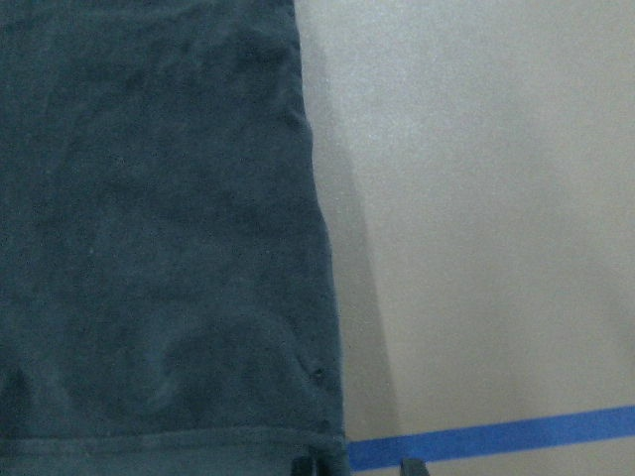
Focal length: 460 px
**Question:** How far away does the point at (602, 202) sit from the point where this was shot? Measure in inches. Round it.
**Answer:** 7 inches

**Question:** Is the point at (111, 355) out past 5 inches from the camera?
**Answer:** Yep

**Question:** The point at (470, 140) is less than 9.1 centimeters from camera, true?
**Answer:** Nope

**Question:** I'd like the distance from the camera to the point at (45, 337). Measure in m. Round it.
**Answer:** 0.17 meters

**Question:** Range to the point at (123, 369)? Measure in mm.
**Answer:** 169 millimeters

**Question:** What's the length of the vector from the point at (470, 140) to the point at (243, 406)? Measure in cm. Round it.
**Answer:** 13 centimeters

